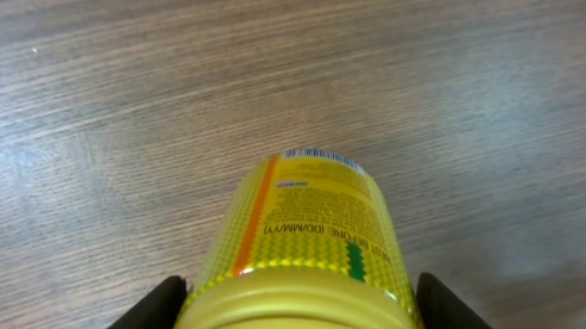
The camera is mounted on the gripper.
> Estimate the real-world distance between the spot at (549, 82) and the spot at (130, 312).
27.2 cm
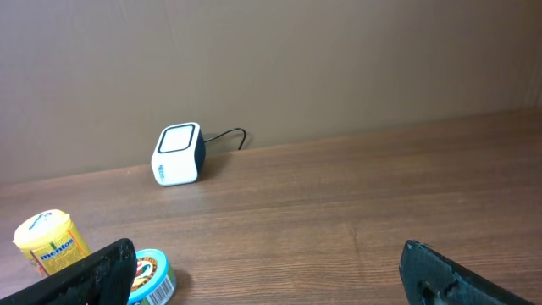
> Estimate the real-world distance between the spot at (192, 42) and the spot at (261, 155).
27.4 cm
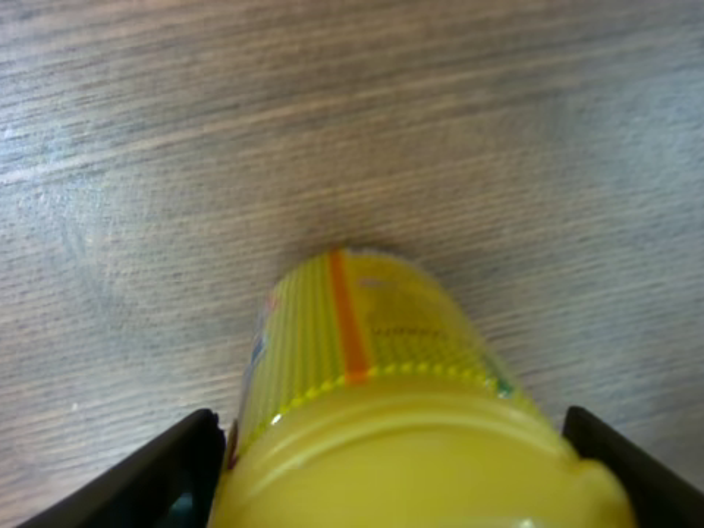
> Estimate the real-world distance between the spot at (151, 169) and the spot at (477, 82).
8.8 cm
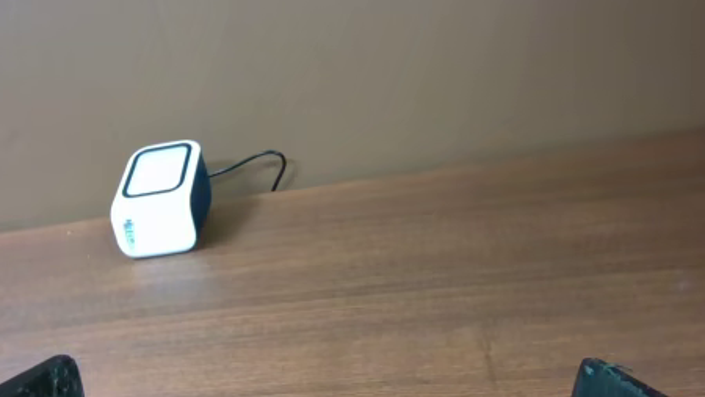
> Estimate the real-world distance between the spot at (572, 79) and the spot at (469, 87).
11.6 cm
